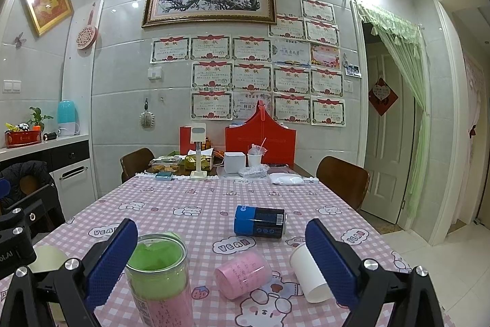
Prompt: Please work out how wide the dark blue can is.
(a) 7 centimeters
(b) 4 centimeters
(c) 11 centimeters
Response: a

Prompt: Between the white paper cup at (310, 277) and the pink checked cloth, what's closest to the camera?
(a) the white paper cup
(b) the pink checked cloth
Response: a

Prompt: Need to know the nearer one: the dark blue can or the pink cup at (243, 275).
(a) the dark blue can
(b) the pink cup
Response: b

